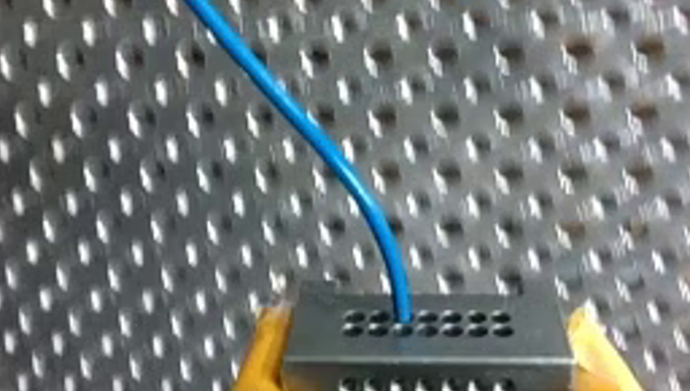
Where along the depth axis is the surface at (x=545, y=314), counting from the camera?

Looks like 13.2cm.

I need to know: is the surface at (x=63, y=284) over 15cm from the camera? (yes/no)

Yes

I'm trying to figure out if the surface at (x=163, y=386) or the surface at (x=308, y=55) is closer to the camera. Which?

That's the surface at (x=308, y=55).

